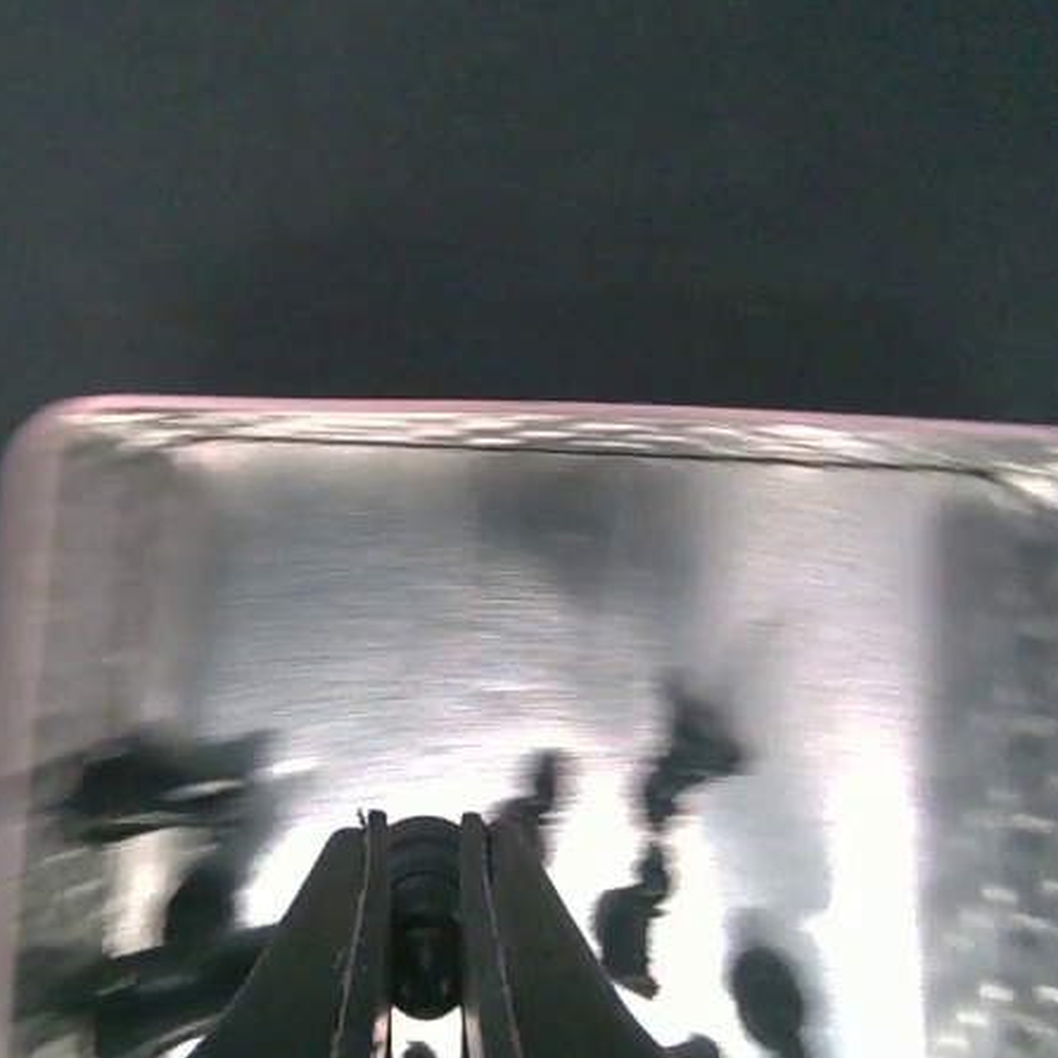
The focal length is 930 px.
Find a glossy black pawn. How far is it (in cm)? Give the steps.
Pixel: (762, 980)
Edge pixels: (742, 1025), (806, 1000)
Span in pixels = √((806 - 742)² + (1025 - 1000)²) = 69 px
Physical span ≈ 1.3 cm
Depth = focal length × physical span / span in pixels = 930 × 1.3 / 69 = 17.5 cm
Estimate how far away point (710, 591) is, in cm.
17.5
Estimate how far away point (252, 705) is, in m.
0.188
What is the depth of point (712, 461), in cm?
17.5
